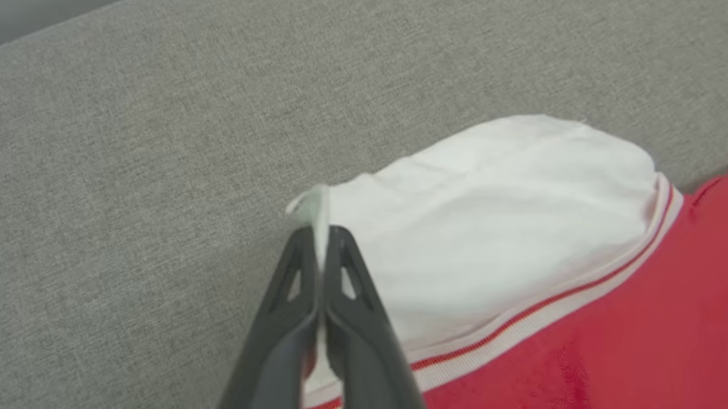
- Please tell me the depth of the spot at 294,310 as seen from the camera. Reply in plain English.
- Roughly 79 mm from the viewpoint.
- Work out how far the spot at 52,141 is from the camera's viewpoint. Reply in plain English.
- Somewhere near 188 mm.
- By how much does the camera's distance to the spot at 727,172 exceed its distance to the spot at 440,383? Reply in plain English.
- 61 mm behind.
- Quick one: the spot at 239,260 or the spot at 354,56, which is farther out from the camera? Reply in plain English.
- Looks like the spot at 354,56.
